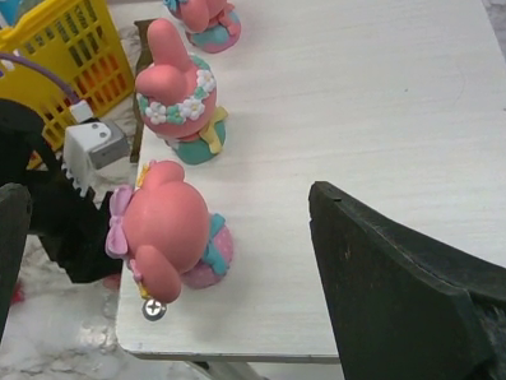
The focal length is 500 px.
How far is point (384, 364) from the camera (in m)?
0.094
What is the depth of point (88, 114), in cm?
50.9
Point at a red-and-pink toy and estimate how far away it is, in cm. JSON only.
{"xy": [173, 242], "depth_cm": 19.8}
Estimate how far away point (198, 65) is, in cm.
24.7
